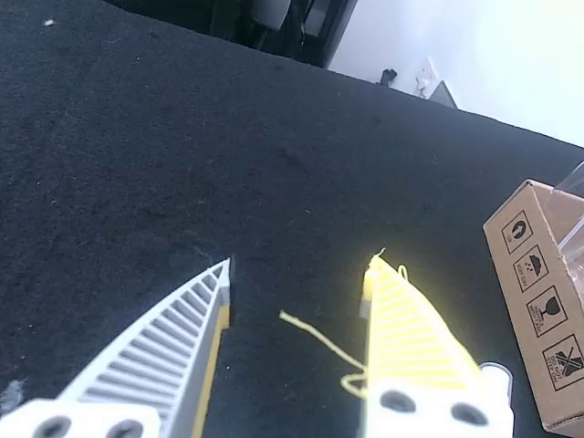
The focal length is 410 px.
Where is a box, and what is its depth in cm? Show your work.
Position in the image: (544, 305)
Edges: (533, 181), (533, 392)
Size in pixels = 392 − 181 = 211 px
True size ≈ 13.9 cm
Depth = focal length × true size ÷ size in pixels = 410 × 13.9 ÷ 211 = 27.0 cm
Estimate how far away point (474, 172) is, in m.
0.378
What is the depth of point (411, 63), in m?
1.540
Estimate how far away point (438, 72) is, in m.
1.364
